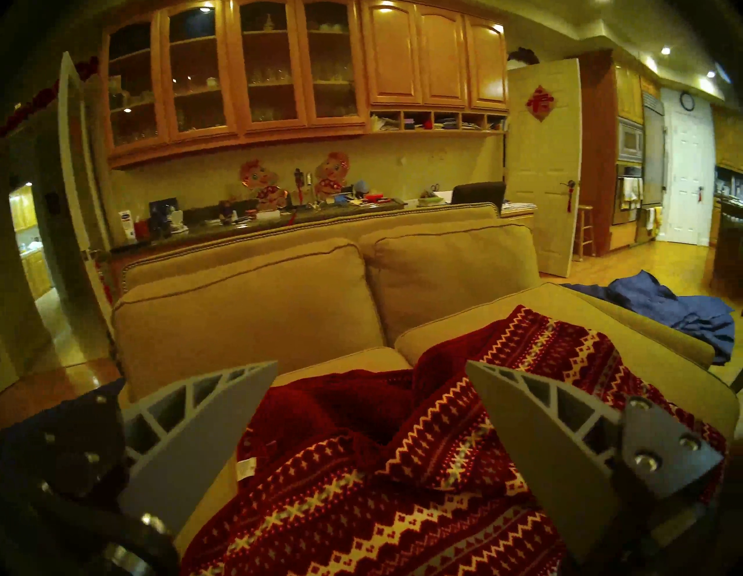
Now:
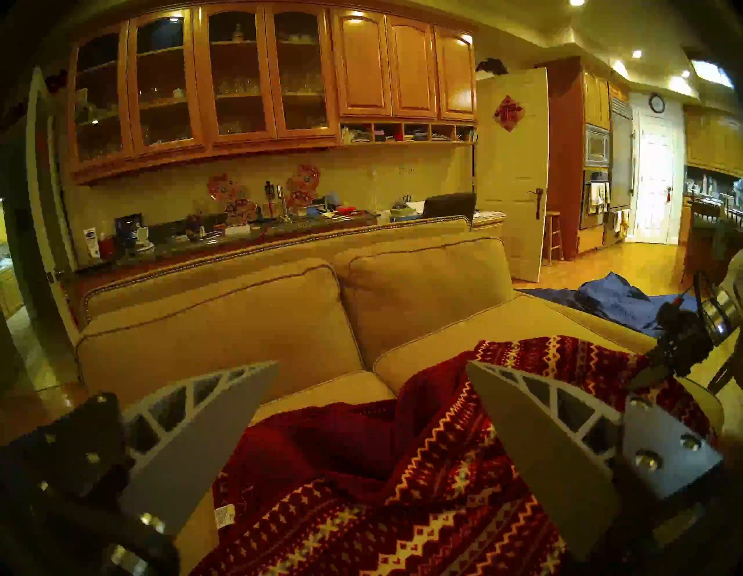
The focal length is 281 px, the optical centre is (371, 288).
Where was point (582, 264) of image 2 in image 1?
[614, 260]
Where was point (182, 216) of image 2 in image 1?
[215, 201]
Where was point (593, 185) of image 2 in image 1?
[626, 180]
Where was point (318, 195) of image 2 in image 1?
[347, 183]
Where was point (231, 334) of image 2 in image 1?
[261, 305]
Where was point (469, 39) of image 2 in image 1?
[500, 28]
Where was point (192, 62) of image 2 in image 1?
[225, 51]
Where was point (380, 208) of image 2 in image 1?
[407, 197]
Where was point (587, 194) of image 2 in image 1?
[620, 188]
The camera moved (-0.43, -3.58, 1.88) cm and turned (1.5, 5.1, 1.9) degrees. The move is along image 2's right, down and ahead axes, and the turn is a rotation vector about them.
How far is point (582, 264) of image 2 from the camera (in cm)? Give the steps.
In image 1: (614, 260)
Lens distortion: too large to triangulate
Estimated depth ≈ 309.8 cm
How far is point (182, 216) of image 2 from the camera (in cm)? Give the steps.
In image 1: (215, 201)
Lens distortion: too large to triangulate
Estimated depth ≈ 182.3 cm
